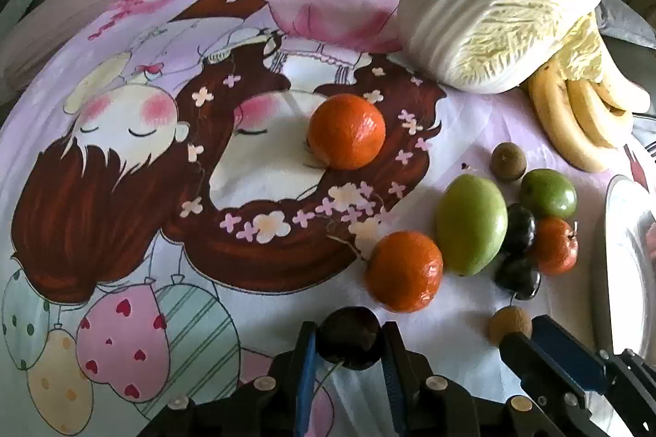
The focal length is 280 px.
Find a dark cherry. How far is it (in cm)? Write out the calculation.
Pixel: (349, 343)
Edges: (349, 306), (349, 369)
Size in pixels = 369 - 306 = 63 px
Real size: about 2.7 cm
Depth = focal length * real size / size in pixels = 280 * 2.7 / 63 = 12.0 cm
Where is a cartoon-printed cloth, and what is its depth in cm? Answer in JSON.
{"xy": [116, 227], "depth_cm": 11.7}
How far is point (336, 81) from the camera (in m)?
0.17
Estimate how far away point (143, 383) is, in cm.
10.4
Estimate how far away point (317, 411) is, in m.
0.12
